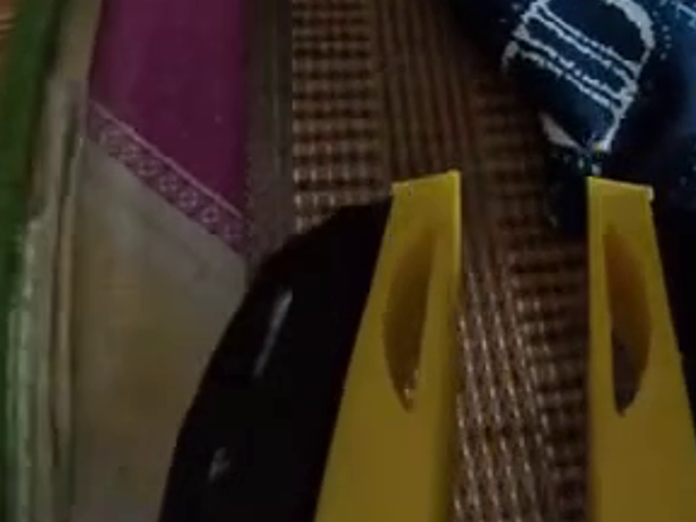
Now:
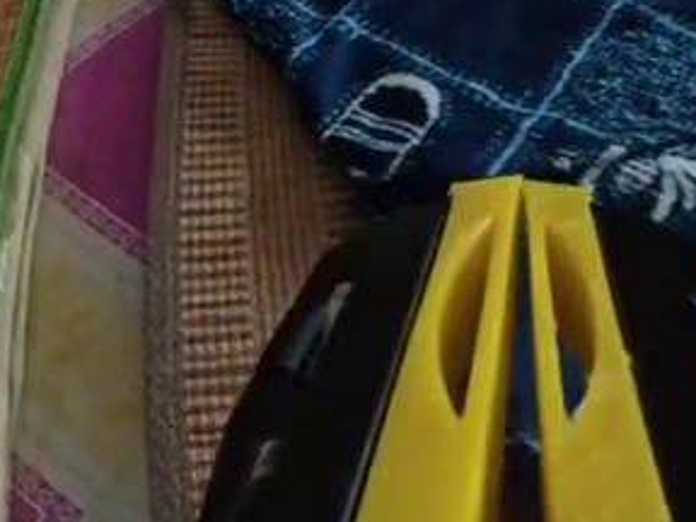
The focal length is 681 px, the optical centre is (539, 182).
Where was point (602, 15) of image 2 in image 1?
out of view
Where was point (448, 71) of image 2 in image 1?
out of view
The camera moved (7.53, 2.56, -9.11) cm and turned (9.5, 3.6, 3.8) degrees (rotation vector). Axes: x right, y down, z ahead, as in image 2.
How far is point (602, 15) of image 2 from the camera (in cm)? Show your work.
Same point in image 1: out of view, so can't triangulate
Depth by eye ≈ 43.3 cm
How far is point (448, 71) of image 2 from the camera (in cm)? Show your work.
Same point in image 1: out of view, so can't triangulate
Depth by eye ≈ 37.2 cm
